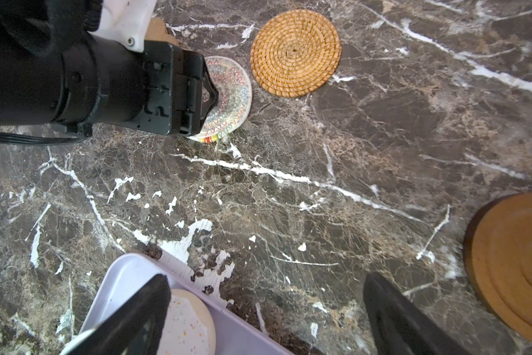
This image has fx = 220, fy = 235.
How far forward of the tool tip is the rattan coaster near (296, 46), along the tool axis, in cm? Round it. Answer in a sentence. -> The fingertips would come level with the rattan coaster near (296, 46) after a forward move of 23 cm.
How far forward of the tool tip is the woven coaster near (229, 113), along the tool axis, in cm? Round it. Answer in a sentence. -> The fingertips would come level with the woven coaster near (229, 113) after a forward move of 19 cm.
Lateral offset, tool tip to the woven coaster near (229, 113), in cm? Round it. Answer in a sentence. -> Lining my fingers up with the woven coaster near (229, 113) takes a sideways move of 4 cm to the left.
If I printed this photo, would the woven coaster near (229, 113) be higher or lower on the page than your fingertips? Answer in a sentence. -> The woven coaster near (229, 113) is higher in the photo.
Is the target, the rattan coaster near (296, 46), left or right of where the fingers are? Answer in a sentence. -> In this image, the rattan coaster near (296, 46) sits on the gripper's right.
